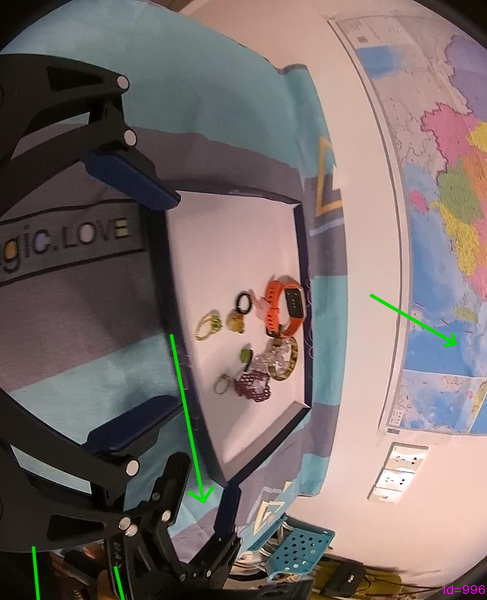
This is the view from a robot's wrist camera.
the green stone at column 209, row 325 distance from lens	0.201 meters
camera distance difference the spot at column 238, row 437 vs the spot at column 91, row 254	0.120 meters
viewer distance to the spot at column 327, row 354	0.389 meters
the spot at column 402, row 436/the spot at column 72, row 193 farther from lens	the spot at column 402, row 436
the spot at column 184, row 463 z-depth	0.121 meters
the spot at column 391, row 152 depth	0.254 meters
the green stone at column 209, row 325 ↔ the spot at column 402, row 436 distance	0.450 meters
